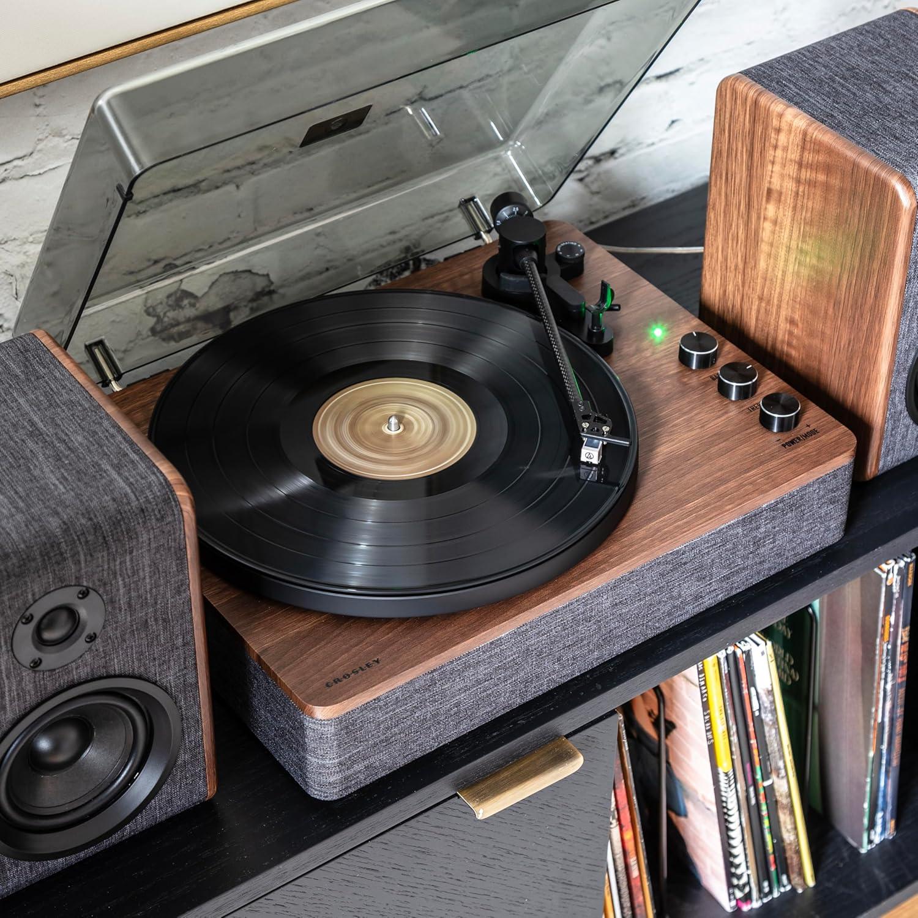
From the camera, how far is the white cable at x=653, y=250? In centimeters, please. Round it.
156
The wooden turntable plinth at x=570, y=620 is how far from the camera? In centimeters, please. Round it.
111
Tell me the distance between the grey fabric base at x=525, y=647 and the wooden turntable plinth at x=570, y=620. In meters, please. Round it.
0.03
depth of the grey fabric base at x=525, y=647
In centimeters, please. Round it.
110
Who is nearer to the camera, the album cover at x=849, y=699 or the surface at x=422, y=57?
surface at x=422, y=57
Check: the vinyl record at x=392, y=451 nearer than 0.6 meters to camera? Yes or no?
no
